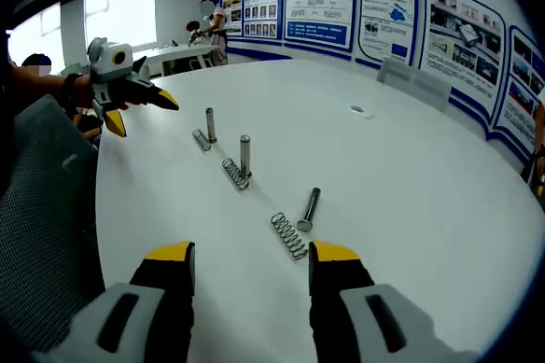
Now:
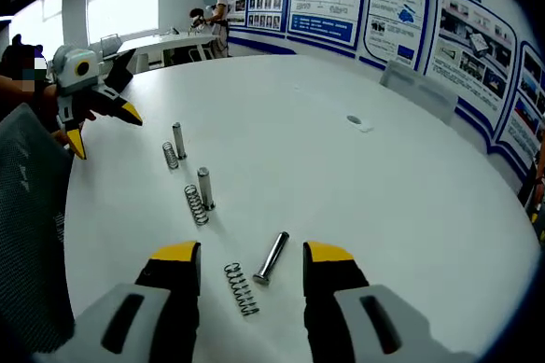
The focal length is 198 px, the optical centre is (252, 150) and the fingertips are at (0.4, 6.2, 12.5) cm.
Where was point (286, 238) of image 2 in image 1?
[319, 194]
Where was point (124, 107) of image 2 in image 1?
[160, 94]
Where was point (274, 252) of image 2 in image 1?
[313, 203]
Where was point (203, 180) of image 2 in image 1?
[245, 147]
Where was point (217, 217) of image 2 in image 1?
[256, 183]
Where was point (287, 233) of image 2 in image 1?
[319, 189]
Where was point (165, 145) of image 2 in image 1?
[195, 131]
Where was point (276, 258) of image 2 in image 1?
[313, 210]
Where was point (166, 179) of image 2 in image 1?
[200, 160]
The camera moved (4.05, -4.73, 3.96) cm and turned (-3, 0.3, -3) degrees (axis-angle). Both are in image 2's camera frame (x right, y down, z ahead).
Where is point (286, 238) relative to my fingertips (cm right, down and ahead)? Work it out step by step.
Match in image 1: (319, 194)
Lens distortion: too large to triangulate
Depth by eye ≈ 18.7 cm
Right of the camera ≈ 3.5 cm
Down from the camera ≈ 9.0 cm
From the fingertips = (right, down, depth) - fingertips = (3.5, 9.0, 18.7) - (0.4, 6.2, 12.5) = (3.1, 2.8, 6.2) cm
Would closing now pinch that exact spot? no
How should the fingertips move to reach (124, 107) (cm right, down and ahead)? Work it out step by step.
Match in image 1: (160, 94)
Lens distortion: too large to triangulate
Depth by eye ≈ 23.8 cm
Right of the camera ≈ -18.6 cm
Down from the camera ≈ -6.3 cm
From the fingertips = (right, down, depth) - fingertips = (-18.6, -6.3, 23.8) - (0.4, 6.2, 12.5) = (-19.0, -12.5, 11.3) cm
Would closing now pinch that exact spot? no
